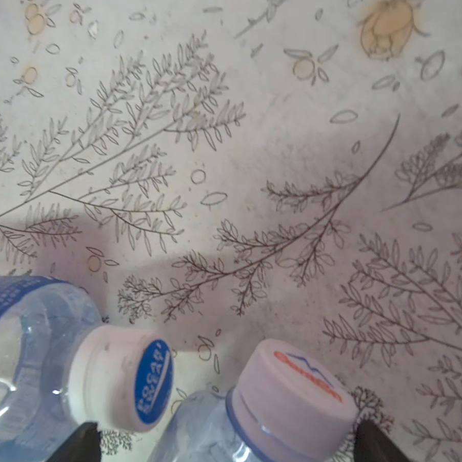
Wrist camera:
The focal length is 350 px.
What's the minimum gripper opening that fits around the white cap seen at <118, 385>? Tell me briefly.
Looks like 3.4cm.
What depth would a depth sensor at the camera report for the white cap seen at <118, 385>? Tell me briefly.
About 10.2cm from the camera.
